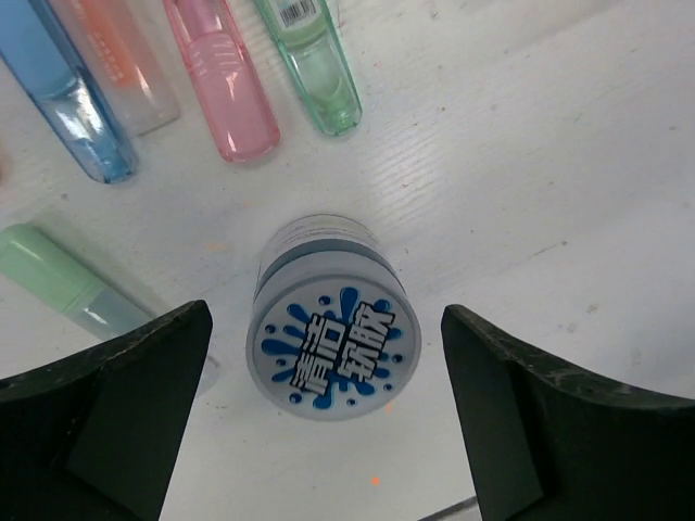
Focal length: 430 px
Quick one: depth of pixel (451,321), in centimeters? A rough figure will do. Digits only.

14

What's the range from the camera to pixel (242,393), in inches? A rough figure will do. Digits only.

10

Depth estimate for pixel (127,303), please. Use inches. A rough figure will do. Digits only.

8

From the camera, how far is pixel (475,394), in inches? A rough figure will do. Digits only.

4

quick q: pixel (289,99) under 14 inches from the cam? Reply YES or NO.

YES

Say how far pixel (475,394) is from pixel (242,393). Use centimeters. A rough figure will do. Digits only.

16

